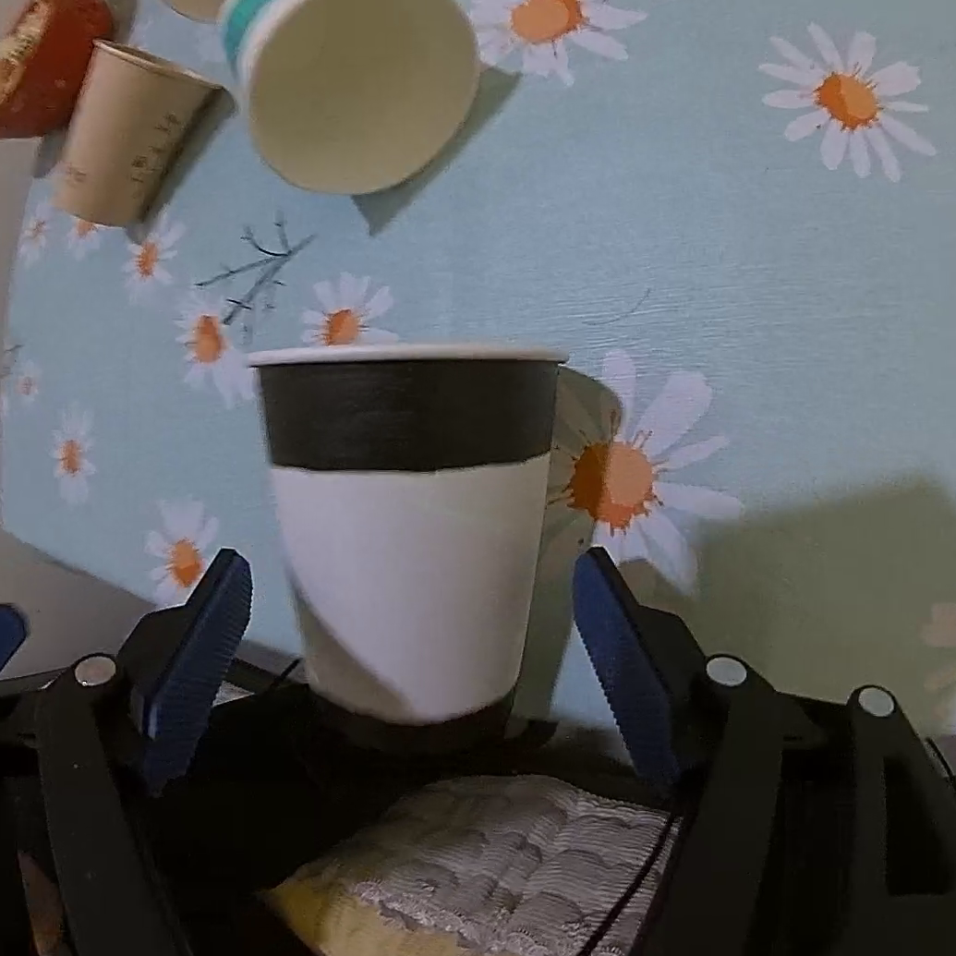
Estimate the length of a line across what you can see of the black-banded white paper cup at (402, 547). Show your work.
True size ≈ 5.6 cm
Endpoints: (284, 549), (538, 545)
Size in the image = √((538 - 284)² + (549 - 545)²) = 254 px
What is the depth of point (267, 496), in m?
0.210
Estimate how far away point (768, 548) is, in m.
0.119
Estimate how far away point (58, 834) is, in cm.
4.3
